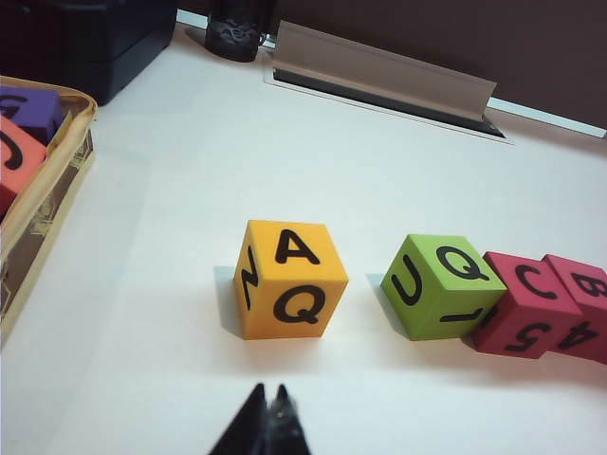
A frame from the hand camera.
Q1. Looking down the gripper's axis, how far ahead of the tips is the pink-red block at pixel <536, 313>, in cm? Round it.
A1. 15 centimeters

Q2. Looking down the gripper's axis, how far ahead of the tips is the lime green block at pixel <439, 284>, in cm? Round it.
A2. 15 centimeters

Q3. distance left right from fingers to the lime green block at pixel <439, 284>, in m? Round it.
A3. 0.09 meters right

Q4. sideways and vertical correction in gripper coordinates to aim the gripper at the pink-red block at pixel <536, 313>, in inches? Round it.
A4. 6 inches right, 4 inches down

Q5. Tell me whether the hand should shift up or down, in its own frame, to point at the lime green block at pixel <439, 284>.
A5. down

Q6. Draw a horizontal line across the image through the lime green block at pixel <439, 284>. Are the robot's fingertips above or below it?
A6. below

